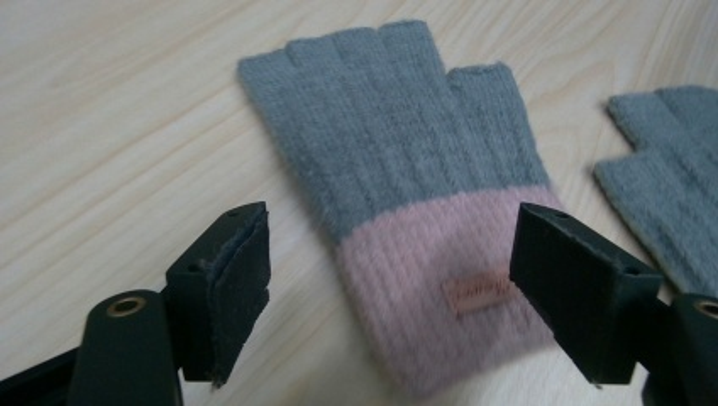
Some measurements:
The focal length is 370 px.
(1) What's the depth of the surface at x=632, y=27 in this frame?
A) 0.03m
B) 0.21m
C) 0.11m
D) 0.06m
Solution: B
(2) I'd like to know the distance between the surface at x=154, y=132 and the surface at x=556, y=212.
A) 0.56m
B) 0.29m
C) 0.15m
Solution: C
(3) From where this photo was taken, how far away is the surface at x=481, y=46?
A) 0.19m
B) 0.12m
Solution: A
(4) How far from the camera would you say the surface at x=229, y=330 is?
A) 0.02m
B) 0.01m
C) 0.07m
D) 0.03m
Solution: C
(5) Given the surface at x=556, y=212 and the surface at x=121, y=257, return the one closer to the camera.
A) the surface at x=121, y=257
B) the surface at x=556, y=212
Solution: B
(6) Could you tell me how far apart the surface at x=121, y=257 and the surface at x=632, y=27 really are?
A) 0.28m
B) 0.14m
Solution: A
